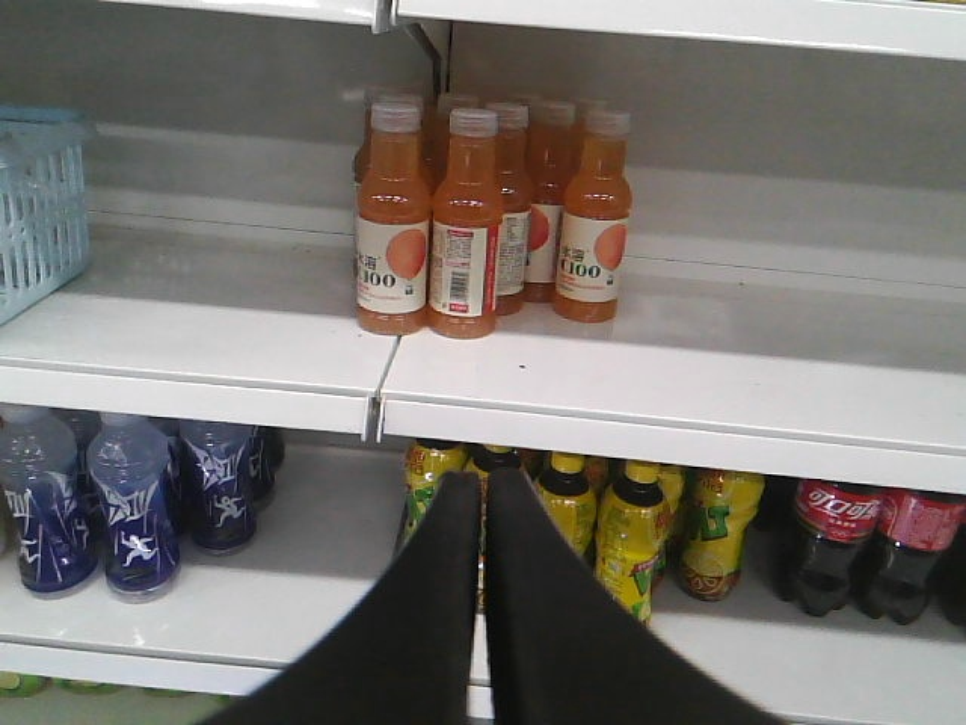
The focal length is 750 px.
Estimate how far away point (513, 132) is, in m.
0.668
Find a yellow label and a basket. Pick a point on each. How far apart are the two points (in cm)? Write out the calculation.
Yellow label: at (631, 532), depth ≈ 69.2 cm
Basket: at (46, 245), depth ≈ 67.8 cm
Offset across the image ≈ 59.2 cm
Depth offset = 69.2 - 67.8 = 1.4 cm
Straight-line distance = sqrt(offset across the image^2 + depth offset^2) = sqrt(59.2^2 + 1.4^2) = 59.2 cm
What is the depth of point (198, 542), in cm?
82.8
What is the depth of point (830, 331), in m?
0.758
